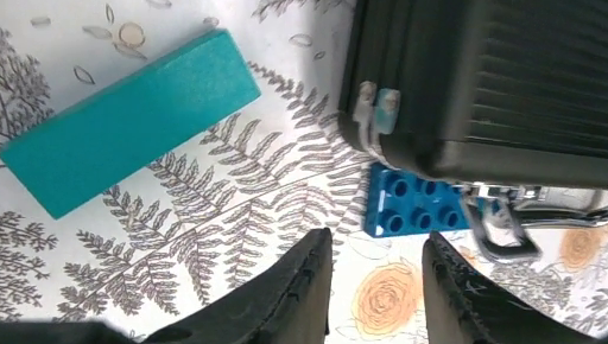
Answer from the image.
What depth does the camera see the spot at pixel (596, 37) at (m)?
Around 0.169 metres

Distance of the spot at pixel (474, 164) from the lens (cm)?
Around 15.7 centimetres

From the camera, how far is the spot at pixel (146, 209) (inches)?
Around 7.4 inches

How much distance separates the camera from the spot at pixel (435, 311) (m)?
Around 0.108 metres

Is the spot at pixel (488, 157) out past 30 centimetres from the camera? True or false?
False

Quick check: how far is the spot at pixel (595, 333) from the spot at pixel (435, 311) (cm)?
Around 30.0 centimetres

